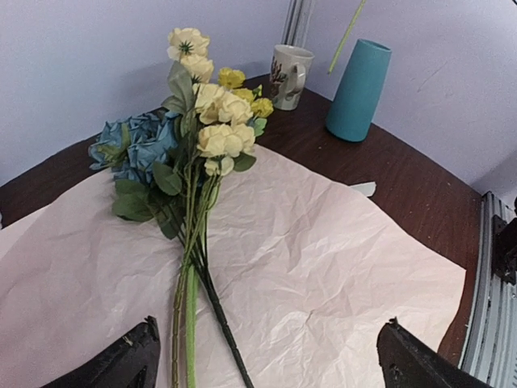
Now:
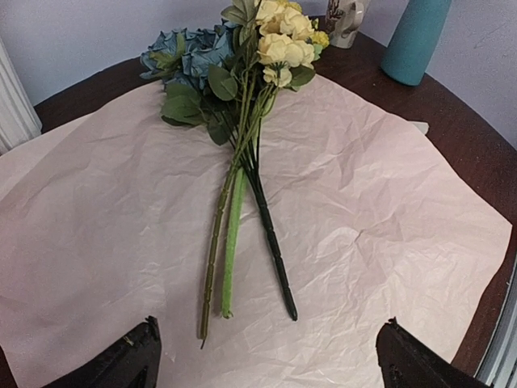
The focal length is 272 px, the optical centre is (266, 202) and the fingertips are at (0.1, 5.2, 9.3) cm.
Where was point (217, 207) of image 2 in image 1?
[174, 306]
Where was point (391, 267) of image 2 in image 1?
[342, 343]
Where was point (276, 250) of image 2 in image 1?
[232, 342]
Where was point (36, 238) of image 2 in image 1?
[12, 343]
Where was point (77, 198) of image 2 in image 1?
[44, 302]
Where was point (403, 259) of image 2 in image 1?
[354, 332]
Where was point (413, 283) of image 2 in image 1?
[365, 352]
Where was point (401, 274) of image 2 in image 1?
[353, 346]
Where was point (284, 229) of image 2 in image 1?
[238, 321]
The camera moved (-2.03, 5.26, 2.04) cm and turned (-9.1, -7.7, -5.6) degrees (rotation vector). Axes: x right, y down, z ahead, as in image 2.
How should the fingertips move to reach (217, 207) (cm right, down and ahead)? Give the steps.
In image 1: (174, 306)
Lens distortion: too large to triangulate
Estimated depth: about 25.6 cm
Right of the camera = (x - centre x) * depth / focal length = (217 - 266) * 25.6 / 272 = -4.6 cm
Down from the camera = (y - centre y) * depth / focal length = (207 - 202) * 25.6 / 272 = 0.5 cm
From the fingertips = (right, down, depth) - fingertips = (-4.6, 0.5, 25.6) - (0.1, 5.2, 9.3) = (-4.7, -4.7, 16.3) cm
Would the fingertips close on that exact spot? no
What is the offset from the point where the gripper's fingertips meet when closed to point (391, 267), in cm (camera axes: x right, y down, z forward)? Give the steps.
In image 1: (342, 343)
Lens distortion: too large to triangulate
Estimated depth: about 24.8 cm
Right of the camera: about 12.6 cm
Down from the camera: about 6.6 cm
From the fingertips = (right, down, depth) - fingertips = (12.6, 6.6, 24.8) - (0.1, 5.2, 9.3) = (12.5, 1.4, 15.5) cm
Would the fingertips close on that exact spot? no
